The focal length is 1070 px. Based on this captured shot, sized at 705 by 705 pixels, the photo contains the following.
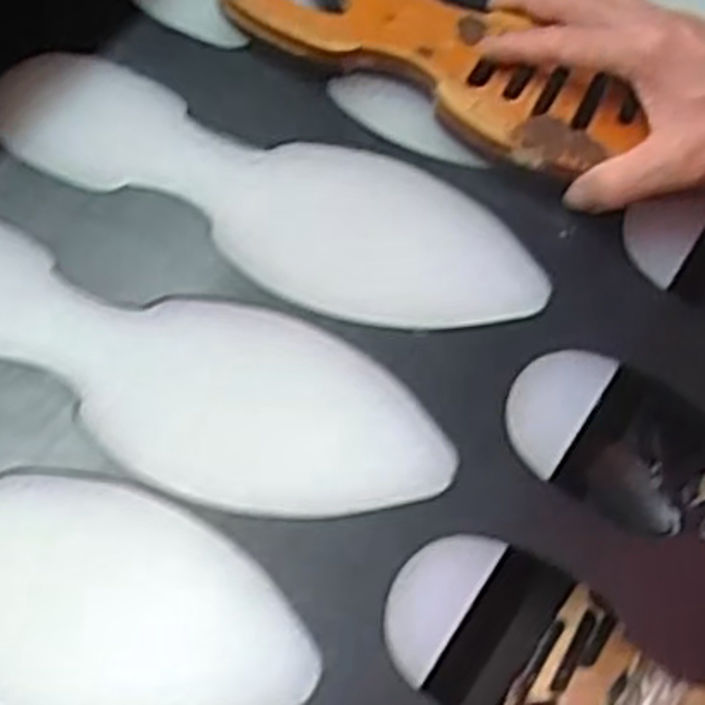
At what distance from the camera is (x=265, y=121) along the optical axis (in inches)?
21.25

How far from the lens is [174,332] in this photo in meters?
0.48

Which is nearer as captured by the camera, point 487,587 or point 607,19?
point 487,587

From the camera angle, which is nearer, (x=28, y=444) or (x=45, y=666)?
(x=45, y=666)

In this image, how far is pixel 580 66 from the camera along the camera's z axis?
0.54 m

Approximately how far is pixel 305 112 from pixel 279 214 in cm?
5.9

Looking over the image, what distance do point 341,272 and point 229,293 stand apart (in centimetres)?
5.5

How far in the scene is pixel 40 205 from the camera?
1.679ft

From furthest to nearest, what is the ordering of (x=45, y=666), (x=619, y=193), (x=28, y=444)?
1. (x=619, y=193)
2. (x=28, y=444)
3. (x=45, y=666)

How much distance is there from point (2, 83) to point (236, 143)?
122 mm

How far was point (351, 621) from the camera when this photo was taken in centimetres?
43.1

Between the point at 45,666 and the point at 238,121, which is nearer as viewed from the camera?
the point at 45,666

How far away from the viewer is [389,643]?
431 millimetres

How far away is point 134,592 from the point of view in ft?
1.41

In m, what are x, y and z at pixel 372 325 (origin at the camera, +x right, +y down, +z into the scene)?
(0.009, -0.012, 0.500)

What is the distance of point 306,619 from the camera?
0.43 metres

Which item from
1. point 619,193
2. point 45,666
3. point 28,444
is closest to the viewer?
point 45,666

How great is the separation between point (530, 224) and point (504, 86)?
7.2 centimetres

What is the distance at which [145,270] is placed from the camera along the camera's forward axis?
19.64 inches

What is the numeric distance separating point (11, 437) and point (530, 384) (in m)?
0.23

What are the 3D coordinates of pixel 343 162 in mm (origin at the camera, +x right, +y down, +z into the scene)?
(-5, -95, 541)

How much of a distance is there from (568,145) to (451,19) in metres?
0.10

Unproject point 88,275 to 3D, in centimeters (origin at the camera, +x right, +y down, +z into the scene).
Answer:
(-12.1, -3.5, 49.4)
